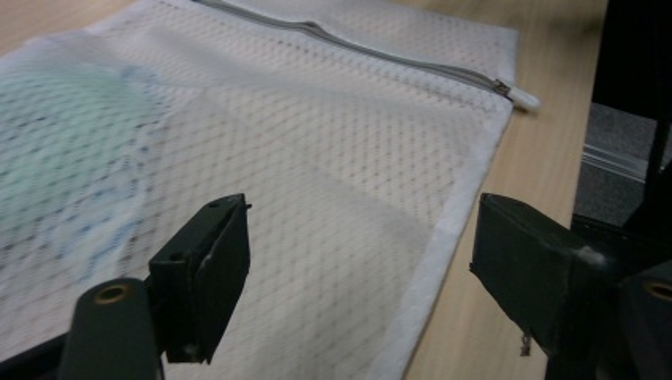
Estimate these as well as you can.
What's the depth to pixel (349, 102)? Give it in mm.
From the viewpoint of this photo, pixel (349, 102) is 218 mm away.

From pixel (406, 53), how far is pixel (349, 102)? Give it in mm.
The direct distance between pixel (406, 53) and pixel (349, 102) works out to 71 mm.

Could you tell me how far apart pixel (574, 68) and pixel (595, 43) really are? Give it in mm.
Pixel (574, 68) and pixel (595, 43) sit about 44 mm from each other.

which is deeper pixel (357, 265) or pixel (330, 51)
Out of pixel (357, 265) and pixel (330, 51), the one further from the camera is pixel (330, 51).

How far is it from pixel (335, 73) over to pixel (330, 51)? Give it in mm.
The real-world distance between pixel (335, 73) and pixel (330, 51) is approximately 26 mm.

